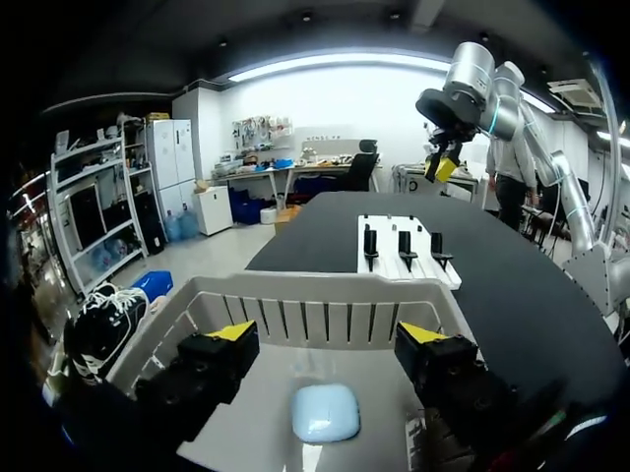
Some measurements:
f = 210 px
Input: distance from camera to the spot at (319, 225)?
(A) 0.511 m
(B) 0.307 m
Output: (A) 0.511 m
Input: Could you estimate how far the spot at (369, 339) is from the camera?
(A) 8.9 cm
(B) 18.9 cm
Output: (B) 18.9 cm
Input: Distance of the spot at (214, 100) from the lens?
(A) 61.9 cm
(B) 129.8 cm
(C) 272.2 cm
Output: (C) 272.2 cm
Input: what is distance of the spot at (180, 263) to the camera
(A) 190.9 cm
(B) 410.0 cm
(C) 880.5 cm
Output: (A) 190.9 cm
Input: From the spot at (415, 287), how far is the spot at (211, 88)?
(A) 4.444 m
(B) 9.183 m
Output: (A) 4.444 m
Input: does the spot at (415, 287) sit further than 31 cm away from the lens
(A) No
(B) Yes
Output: (A) No
